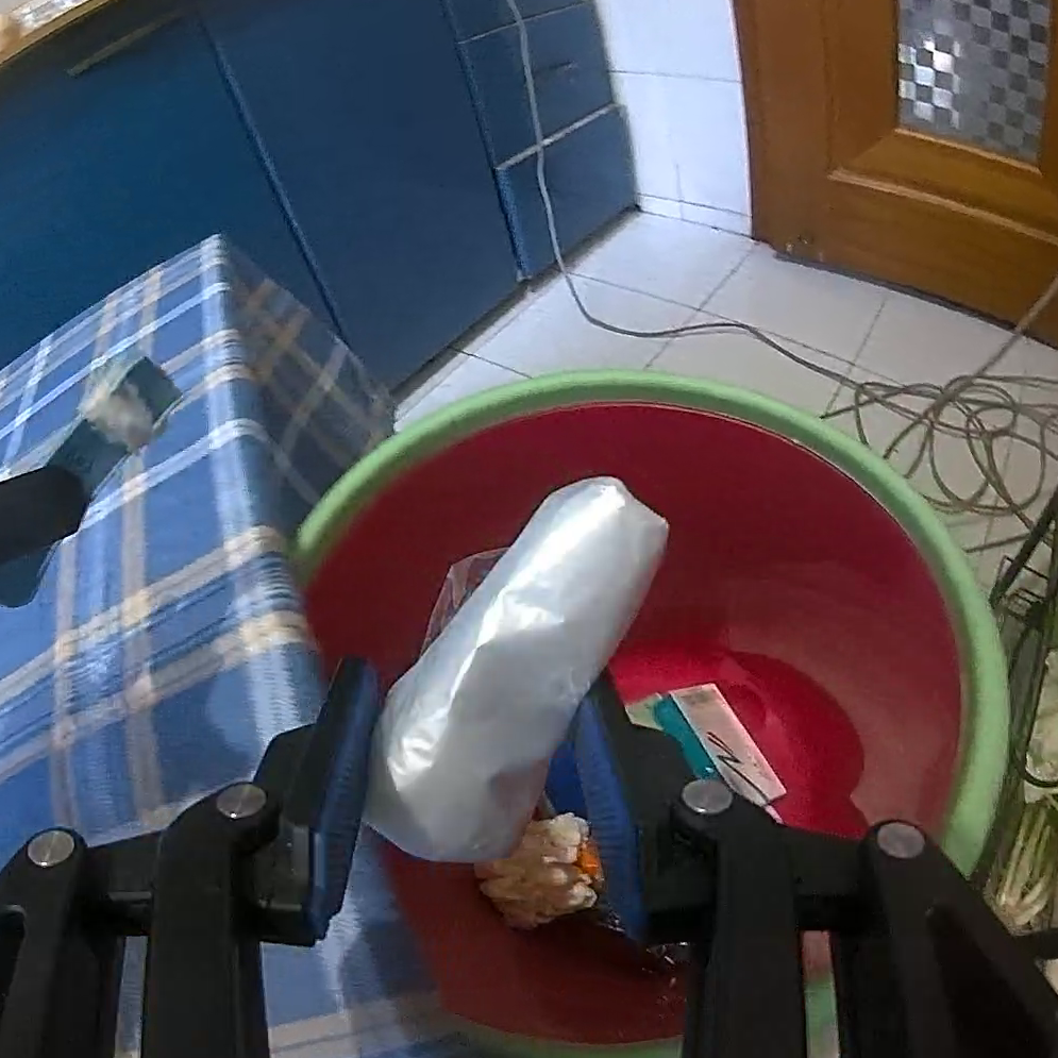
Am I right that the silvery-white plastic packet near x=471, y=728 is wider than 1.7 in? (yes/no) No.
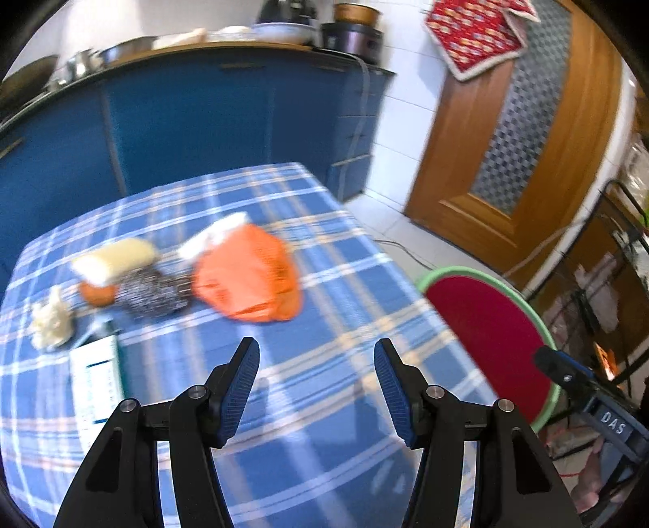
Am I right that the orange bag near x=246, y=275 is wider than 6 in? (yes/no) No.
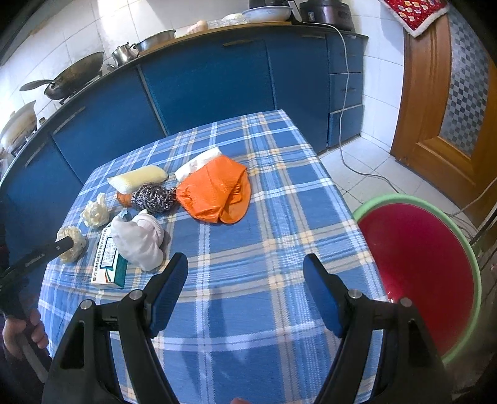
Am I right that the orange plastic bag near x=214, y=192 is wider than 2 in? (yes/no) Yes.
